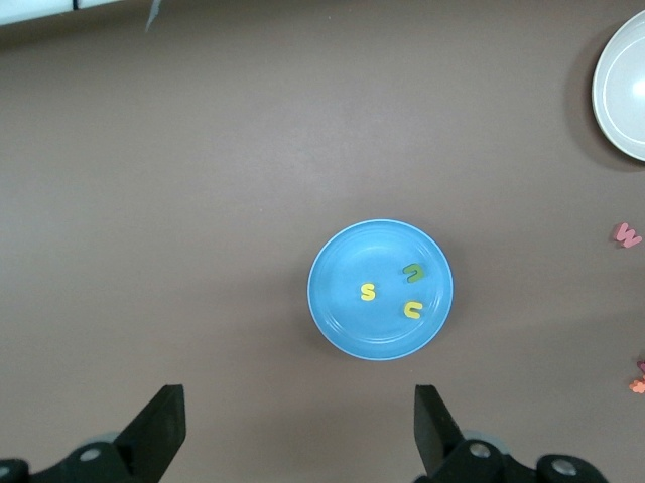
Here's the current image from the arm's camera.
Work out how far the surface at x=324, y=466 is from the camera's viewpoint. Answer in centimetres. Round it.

59 cm

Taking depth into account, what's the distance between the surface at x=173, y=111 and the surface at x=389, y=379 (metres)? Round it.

0.49 m

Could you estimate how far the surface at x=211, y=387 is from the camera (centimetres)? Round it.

58 cm

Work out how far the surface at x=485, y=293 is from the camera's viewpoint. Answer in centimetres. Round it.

55 cm

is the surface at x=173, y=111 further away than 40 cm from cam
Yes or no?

yes

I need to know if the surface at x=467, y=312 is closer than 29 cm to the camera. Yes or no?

no

